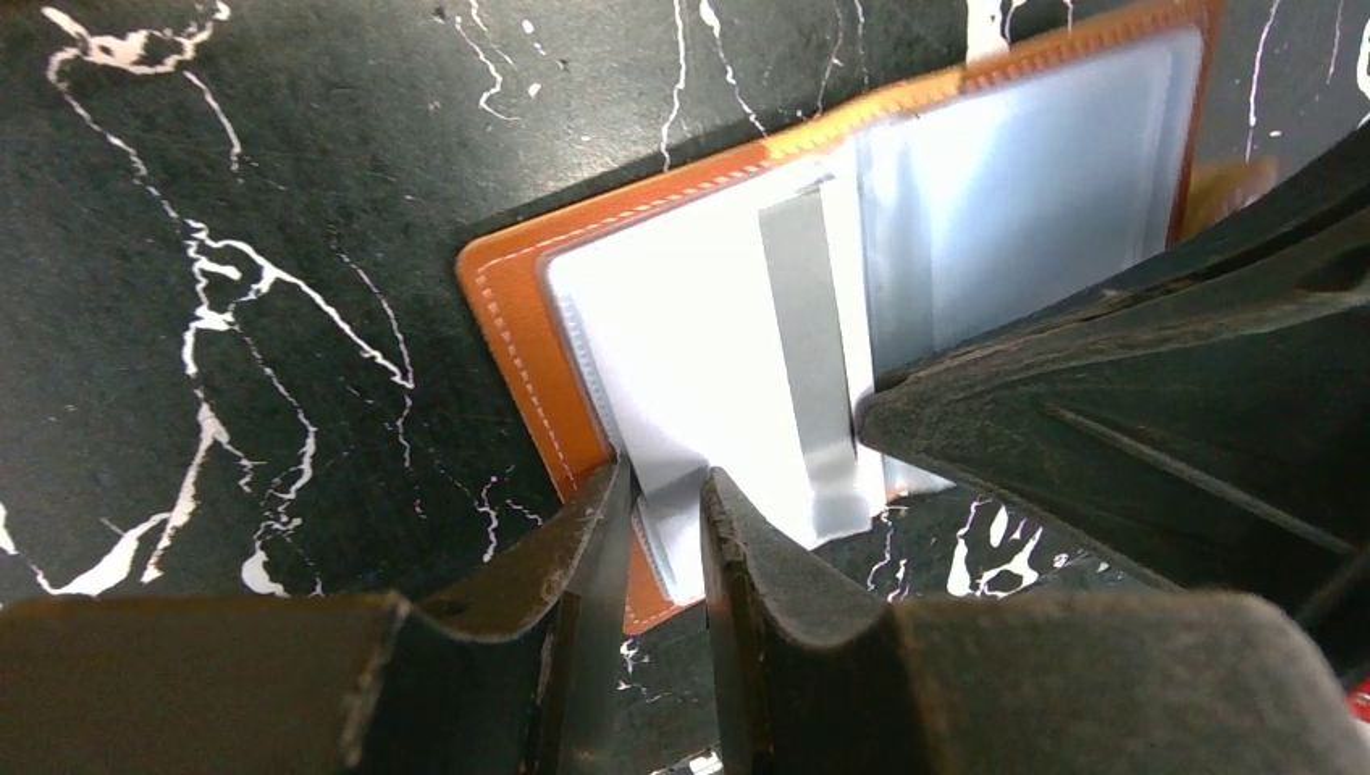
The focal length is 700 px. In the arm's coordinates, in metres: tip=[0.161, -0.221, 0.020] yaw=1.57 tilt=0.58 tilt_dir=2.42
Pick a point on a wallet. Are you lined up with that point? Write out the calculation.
Wallet: pixel (701, 305)
Going straight down, the gripper lands at: (661, 477)
Offset right in the picture ≈ 0.007 m
Offset up in the picture ≈ 0.037 m
Picture right, in the arm's axes = (cos(yaw), sin(yaw)) = (cos(1.57), sin(1.57)) = (0.001, 1.000)
Picture up, in the arm's axes = (-sin(yaw), cos(yaw)) = (-1.000, 0.001)
Move = offset right * picture right + offset up * picture up = 0.007 * (0.001, 1.000) + 0.037 * (-1.000, 0.001) = (-0.037, 0.007) m
Target = tip + move = (0.161, -0.221) + (-0.037, 0.007) = (0.124, -0.214) m
Distance to move = sqrt((-0.037)^2 + 0.007^2) = 0.038 m
Lined up (within 0.02 m)? 0.038 >= 0.02, so no
